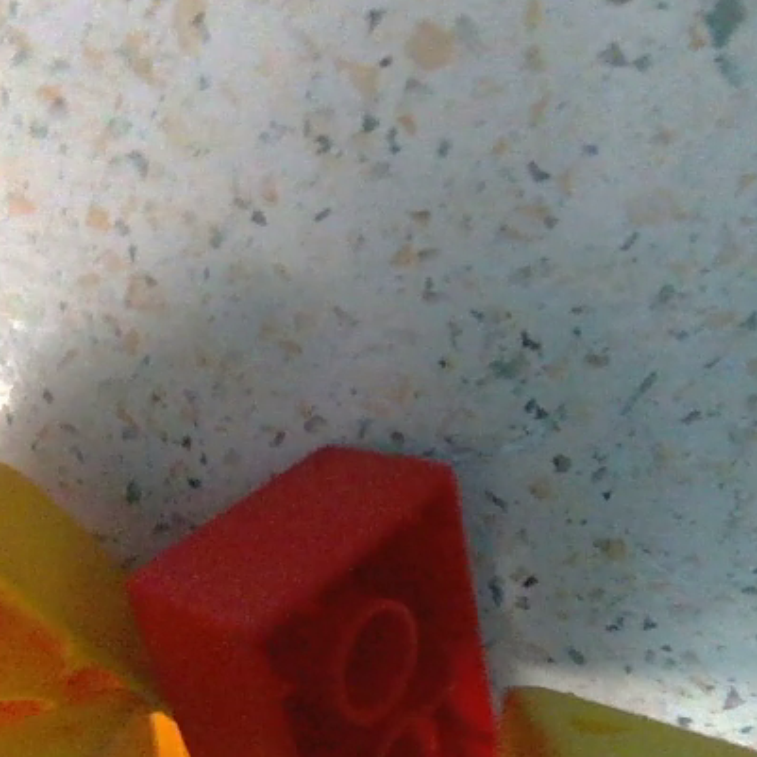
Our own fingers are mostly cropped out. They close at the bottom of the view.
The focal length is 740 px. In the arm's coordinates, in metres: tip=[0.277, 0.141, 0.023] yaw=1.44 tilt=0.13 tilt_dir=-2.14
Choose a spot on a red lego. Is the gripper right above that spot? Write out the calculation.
Red lego: at (308, 623)
Spot straight below the gripper: (325, 725)
Gap right in the image ≈ 0.000 m
Gap up in the image ≈ 0.027 m
Image right, in the arm's axes = (cos(yaw), sin(yaw)) = (cos(1.44), sin(1.44)) = (0.130, 0.991)
Image up, in the arm's axes = (-sin(yaw), cos(yaw)) = (-0.991, 0.130)
Move = gap right × image right + gap up × image up = 0.000 × (0.130, 0.991) + 0.027 × (-0.991, 0.130) = (-0.027, 0.004) m
Goal = tip + move = (0.277, 0.141) + (-0.027, 0.004) = (0.250, 0.145) m
Length of the move = √((-0.027)² + 0.004²) = 0.027 m
Lined up (within 0.02 m)? 0.027 ≥ 0.02, so no
